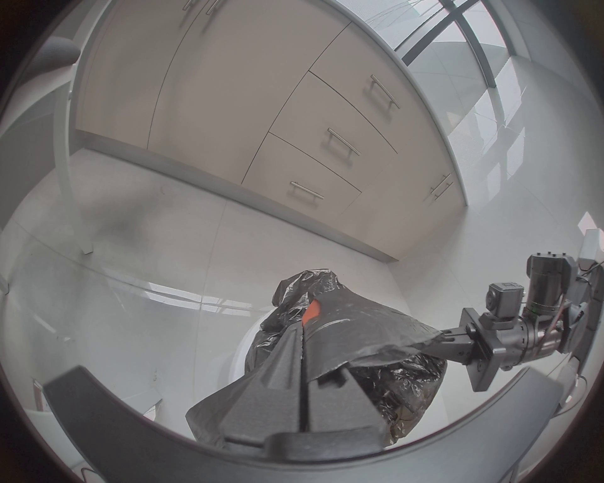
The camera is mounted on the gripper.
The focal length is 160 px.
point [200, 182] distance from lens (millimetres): 577
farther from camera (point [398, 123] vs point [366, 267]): point [366, 267]
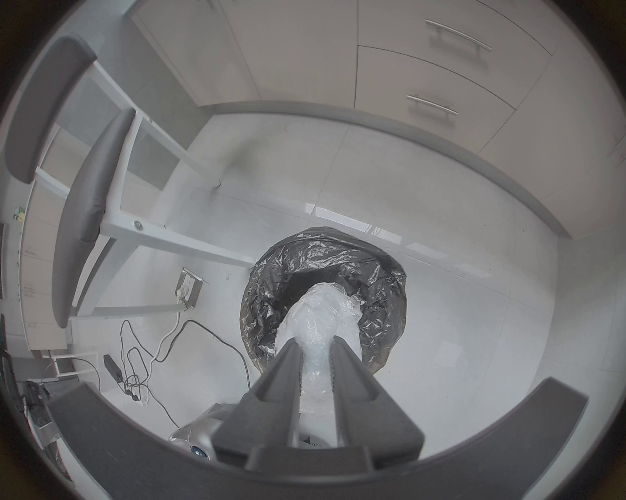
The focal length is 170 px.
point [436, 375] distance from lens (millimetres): 379
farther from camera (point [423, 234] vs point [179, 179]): point [179, 179]
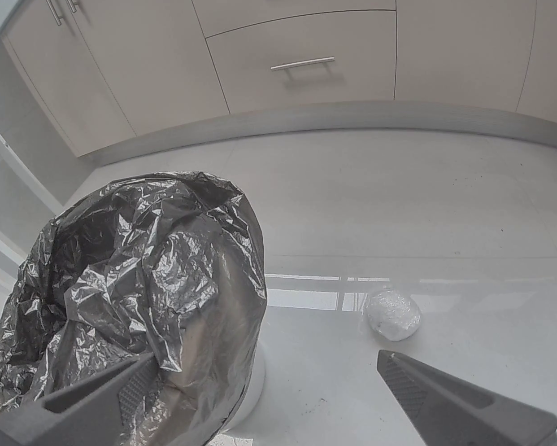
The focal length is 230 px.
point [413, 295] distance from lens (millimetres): 327
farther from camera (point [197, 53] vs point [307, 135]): point [307, 135]
